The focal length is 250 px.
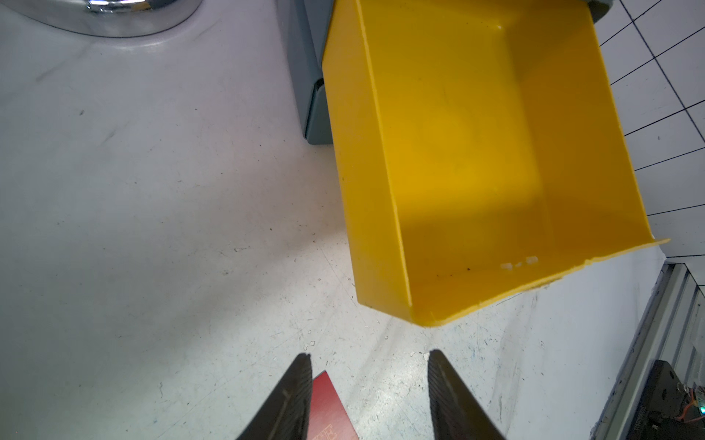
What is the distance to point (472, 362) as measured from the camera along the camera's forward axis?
0.23 m

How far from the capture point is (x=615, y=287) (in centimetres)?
34.0

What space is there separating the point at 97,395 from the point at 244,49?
0.25 meters

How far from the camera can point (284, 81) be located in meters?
0.23

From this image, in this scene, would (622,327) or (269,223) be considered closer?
(269,223)

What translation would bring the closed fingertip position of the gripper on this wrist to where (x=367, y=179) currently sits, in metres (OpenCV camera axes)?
(0.002, -0.066, 0.006)

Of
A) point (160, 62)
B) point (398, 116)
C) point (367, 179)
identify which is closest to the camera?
point (367, 179)

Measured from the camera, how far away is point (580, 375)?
0.28 metres

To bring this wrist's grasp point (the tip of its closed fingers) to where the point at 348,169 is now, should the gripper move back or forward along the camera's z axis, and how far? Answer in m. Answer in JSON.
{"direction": "forward", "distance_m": 0.023}

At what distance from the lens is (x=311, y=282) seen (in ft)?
0.64

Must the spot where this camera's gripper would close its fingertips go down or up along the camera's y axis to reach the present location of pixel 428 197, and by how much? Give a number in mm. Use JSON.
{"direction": "up", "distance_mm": 64}

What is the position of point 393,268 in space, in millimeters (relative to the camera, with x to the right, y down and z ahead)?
(11, 16, 89)

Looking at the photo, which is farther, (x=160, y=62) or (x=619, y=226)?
(x=160, y=62)

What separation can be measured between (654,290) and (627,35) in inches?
14.40

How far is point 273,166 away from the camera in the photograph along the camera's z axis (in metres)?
0.20

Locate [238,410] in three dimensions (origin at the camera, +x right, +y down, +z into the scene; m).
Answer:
(-0.081, 0.115, 0.159)

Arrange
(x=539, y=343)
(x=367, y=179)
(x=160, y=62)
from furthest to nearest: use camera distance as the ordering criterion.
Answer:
(x=539, y=343) → (x=160, y=62) → (x=367, y=179)

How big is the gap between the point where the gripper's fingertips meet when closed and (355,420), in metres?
0.12

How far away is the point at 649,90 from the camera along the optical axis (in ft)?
1.24

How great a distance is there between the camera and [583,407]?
268 millimetres

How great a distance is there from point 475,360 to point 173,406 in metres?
0.23

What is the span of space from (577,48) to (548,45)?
2.0cm

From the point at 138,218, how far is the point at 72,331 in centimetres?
6.7

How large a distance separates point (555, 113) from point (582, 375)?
277 millimetres

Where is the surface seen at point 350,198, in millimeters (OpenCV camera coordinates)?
(-6, -10, 120)

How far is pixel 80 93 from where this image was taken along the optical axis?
0.552 ft

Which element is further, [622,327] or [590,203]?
[622,327]
